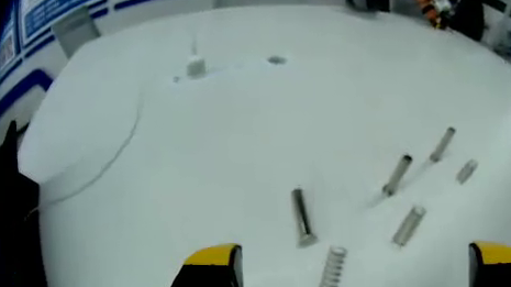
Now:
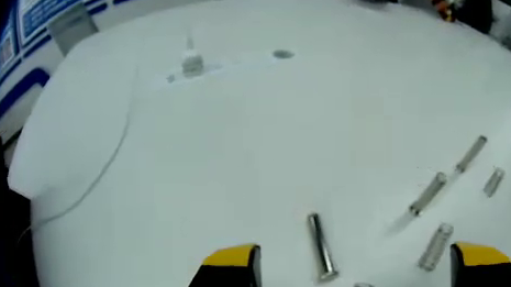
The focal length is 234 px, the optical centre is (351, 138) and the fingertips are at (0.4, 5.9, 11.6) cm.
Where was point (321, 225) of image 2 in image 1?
[304, 198]
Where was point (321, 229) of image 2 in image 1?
[304, 201]
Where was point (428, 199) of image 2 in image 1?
[399, 180]
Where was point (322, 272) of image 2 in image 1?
[303, 236]
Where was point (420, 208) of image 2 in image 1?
[393, 190]
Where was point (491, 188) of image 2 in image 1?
[463, 176]
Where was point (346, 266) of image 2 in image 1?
[325, 233]
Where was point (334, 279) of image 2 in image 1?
[314, 243]
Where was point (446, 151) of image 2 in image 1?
[424, 142]
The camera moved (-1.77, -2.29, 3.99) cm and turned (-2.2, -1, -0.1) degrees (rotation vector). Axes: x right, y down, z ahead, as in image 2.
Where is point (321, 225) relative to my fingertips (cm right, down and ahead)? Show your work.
Same point in image 1: (304, 198)
Lens distortion: small
Corrected for the turn = (304, 198) rotated by (2.2, 1, 0.1) degrees = (309, 188)
Disparity in y = 188 - 225 = -37 px
Pixels from centre = 188 - 138 = 50 px
Depth = (focal length * move down - pixels from centre * move ahead) / disparity = (234 * (-2.29) - 50 * 3.99) / (-37) = (-535.86 - 199.5) / (-37) = -735.36 / (-37) = 19.9 cm
Right of the camera: about -2.7 cm
Down from the camera: about 7.9 cm
Offset = (right, down, depth) - fingertips = (-2.7, 7.9, 19.9) - (0.4, 5.9, 11.6) = (-3.1, 2.0, 8.3) cm
Between the fingers? no
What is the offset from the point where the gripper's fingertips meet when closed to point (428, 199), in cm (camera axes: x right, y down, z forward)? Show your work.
Same point in image 1: (399, 180)
Lens distortion: too large to triangulate
Estimated depth: about 20.7 cm
Right of the camera: about 7.2 cm
Down from the camera: about 5.8 cm
Offset = (right, down, depth) - fingertips = (7.2, 5.8, 20.7) - (0.4, 5.9, 11.6) = (6.8, -0.1, 9.1) cm
Between the fingers? no
